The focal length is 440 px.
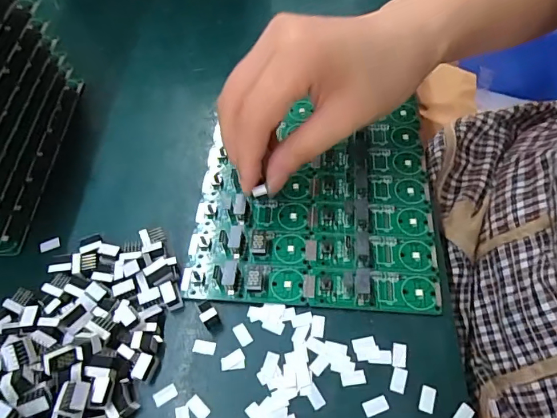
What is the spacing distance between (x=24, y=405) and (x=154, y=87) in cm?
23.5

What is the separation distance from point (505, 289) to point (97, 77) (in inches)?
13.21

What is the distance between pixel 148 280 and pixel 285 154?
3.91 inches

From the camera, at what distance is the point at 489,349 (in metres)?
0.300

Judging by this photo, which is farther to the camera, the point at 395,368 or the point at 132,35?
the point at 132,35

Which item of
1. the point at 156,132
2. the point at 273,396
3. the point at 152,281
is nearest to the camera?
the point at 273,396

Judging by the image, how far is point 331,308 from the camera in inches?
9.09

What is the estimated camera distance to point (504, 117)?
36.7 cm

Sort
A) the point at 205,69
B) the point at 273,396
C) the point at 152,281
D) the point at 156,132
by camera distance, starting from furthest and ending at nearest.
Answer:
1. the point at 205,69
2. the point at 156,132
3. the point at 152,281
4. the point at 273,396

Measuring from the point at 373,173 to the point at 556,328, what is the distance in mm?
140

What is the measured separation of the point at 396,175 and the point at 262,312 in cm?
11.8

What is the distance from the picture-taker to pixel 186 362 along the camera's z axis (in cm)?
22.2

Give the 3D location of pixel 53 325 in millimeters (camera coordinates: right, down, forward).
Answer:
(-112, 58, 218)

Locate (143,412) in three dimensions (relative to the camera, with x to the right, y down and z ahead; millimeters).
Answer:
(-64, 97, 209)

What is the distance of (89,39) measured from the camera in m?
0.369

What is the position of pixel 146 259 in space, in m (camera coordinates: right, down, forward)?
(-0.072, 0.027, 0.239)

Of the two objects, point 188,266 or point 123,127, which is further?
point 123,127

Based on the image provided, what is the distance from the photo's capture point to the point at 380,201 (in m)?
0.263

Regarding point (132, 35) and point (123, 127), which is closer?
point (123, 127)

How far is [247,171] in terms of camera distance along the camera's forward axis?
0.750ft

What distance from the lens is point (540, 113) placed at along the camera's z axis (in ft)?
1.264

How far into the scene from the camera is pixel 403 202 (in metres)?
0.262

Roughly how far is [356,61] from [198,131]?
135 millimetres
